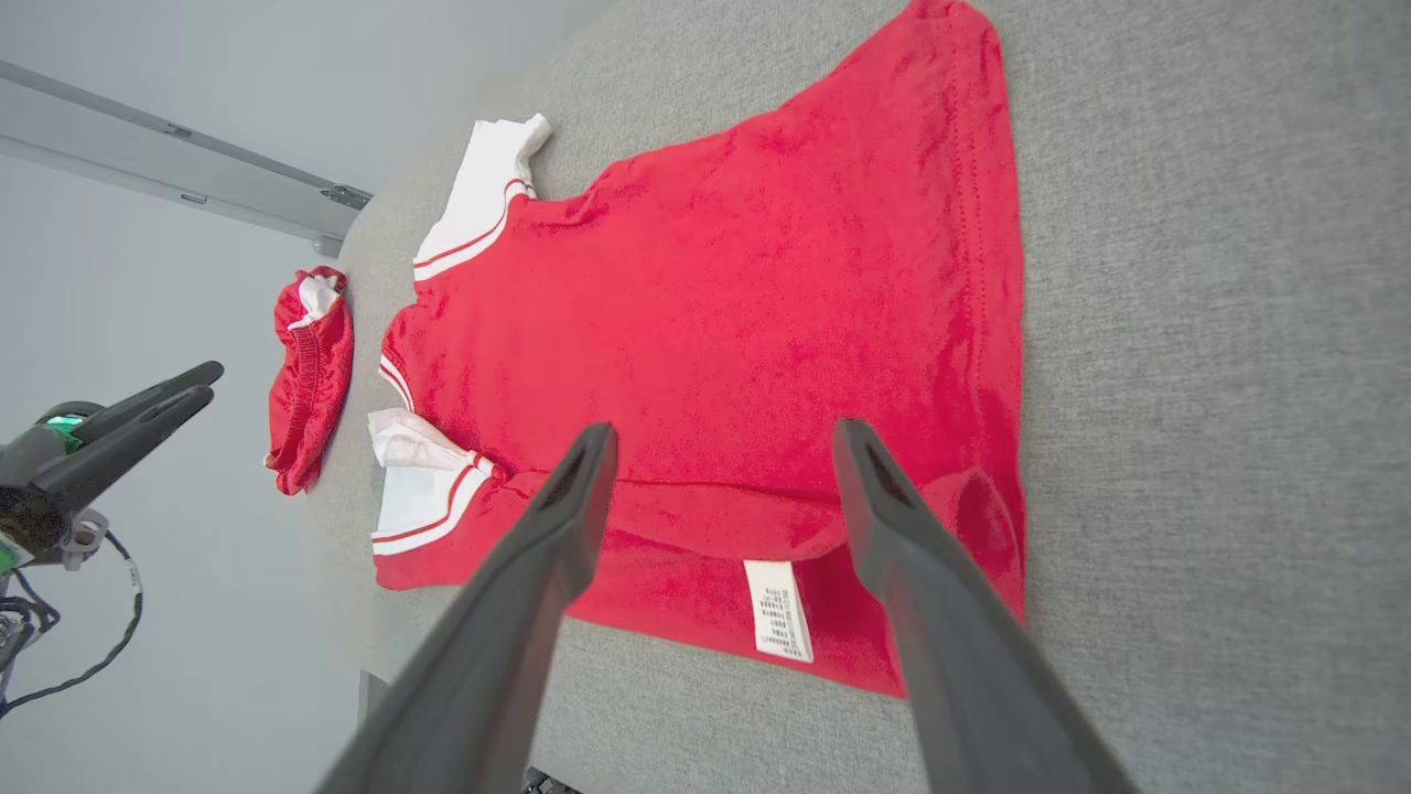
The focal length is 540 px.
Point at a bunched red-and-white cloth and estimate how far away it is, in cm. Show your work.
Position in the image: (311, 382)
Opposite edges: (305, 492), (317, 267)
Size in the image = sqrt((317 - 305)^2 + (492 - 267)^2) = 225 px
Actual size: about 24.6 cm
Distance = focal length * actual size / size in the image = 540 * 24.6 / 225 = 59.0 cm
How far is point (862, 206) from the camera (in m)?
0.207
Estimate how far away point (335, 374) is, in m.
0.529
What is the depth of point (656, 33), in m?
0.314
